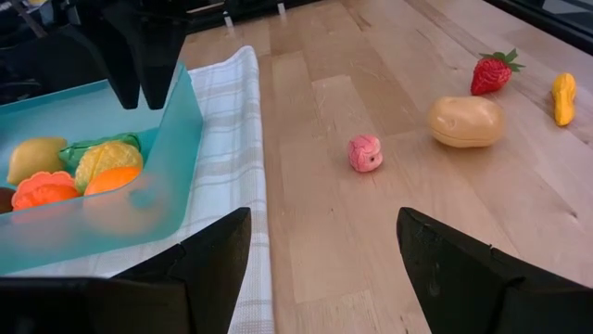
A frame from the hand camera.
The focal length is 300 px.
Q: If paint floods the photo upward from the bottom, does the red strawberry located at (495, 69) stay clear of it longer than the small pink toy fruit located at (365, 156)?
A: yes
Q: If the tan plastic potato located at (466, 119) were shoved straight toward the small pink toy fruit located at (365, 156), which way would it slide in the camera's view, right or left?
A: left
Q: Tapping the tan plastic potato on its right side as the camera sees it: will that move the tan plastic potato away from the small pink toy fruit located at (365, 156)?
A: no
